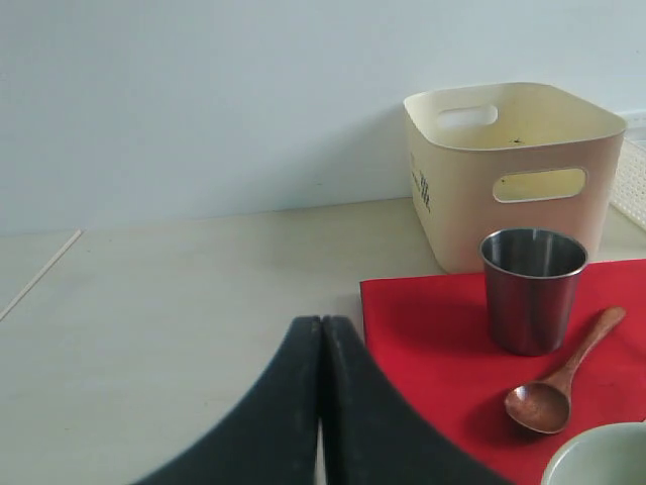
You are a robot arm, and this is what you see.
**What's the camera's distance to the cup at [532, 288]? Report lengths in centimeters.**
Maybe 34.5 centimeters.

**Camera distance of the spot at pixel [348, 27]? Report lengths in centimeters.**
I'd estimate 57.9 centimeters.

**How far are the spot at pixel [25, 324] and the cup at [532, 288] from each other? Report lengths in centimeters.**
Best guess: 47.8 centimeters.

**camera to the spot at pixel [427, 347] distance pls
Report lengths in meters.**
Its depth is about 0.398 meters.

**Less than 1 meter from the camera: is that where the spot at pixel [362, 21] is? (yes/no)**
Yes.

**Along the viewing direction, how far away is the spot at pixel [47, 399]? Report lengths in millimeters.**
I'd say 409 millimeters.

